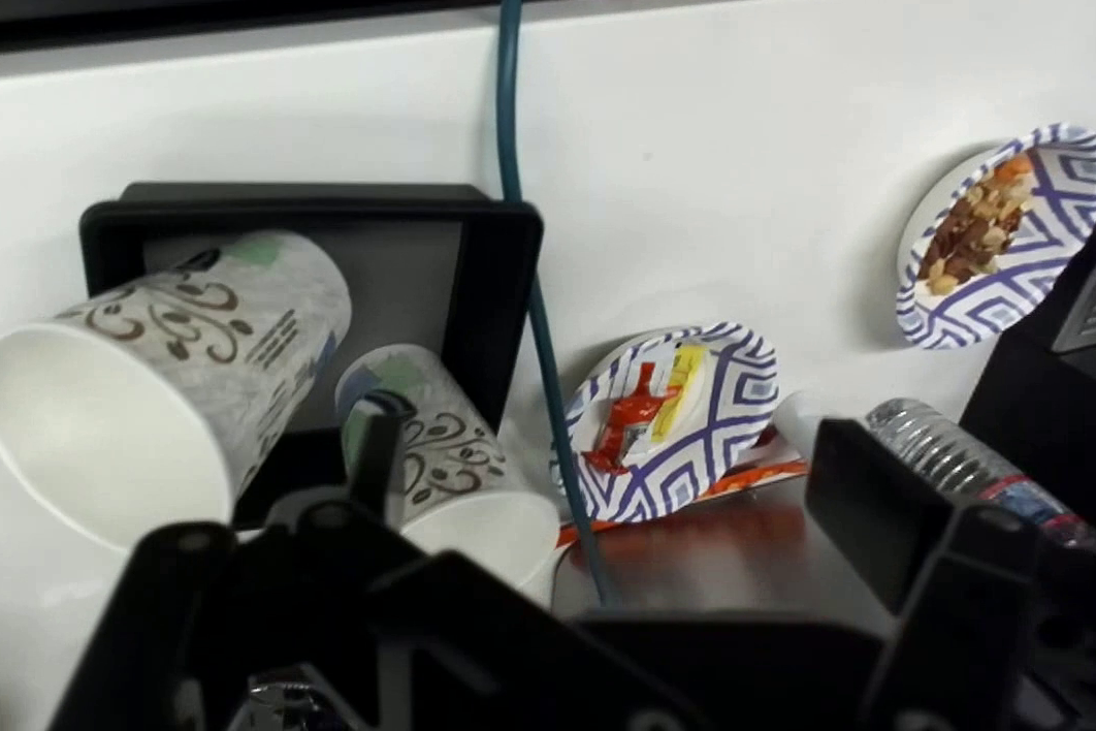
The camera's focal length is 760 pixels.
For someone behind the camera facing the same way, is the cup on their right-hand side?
no
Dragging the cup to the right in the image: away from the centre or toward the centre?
toward the centre
